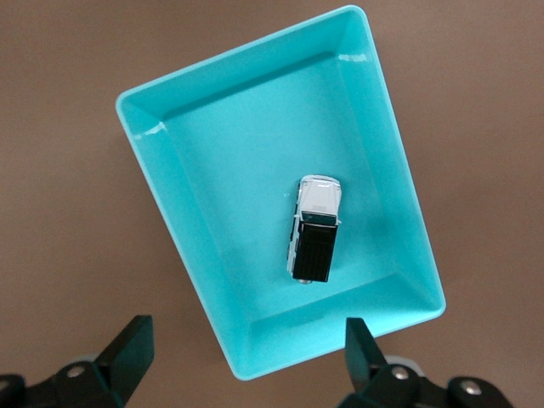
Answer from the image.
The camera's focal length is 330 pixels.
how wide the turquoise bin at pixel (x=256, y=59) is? 9.6 inches
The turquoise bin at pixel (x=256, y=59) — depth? 13.0 inches
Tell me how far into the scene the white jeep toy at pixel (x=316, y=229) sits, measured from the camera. 14.8 inches
